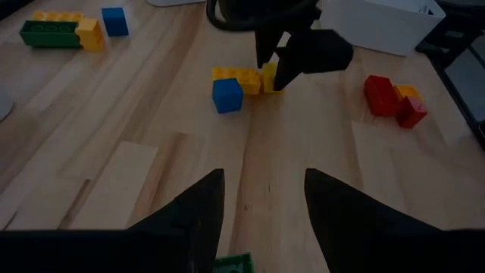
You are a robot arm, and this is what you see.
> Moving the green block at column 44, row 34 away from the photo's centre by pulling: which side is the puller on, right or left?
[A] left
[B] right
[A] left
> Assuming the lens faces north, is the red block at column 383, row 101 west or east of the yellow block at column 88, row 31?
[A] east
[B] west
[A] east
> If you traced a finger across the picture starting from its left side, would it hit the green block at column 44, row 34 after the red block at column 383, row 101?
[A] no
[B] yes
[A] no
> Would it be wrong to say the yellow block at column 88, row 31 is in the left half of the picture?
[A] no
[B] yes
[A] no
